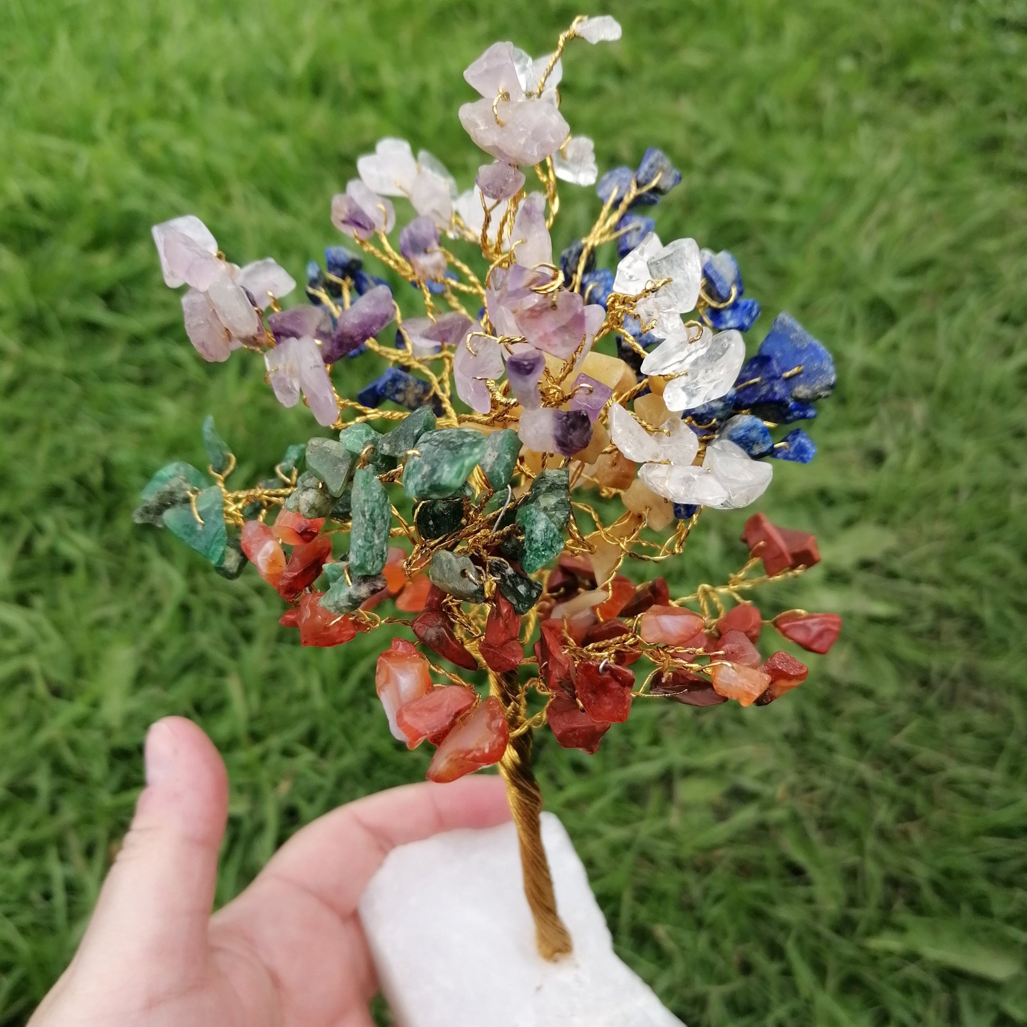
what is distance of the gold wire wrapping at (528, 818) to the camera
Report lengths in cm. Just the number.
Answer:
31.0
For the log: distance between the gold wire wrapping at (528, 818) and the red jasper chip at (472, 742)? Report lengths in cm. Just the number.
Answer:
5.8
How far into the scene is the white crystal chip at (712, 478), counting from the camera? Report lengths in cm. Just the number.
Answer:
24.2
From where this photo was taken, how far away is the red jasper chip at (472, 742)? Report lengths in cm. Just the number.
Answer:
26.0
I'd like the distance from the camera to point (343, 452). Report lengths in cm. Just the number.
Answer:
24.9
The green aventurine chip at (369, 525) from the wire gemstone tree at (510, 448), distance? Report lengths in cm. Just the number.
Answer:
2.8
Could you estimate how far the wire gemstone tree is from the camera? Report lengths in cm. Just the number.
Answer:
24.2
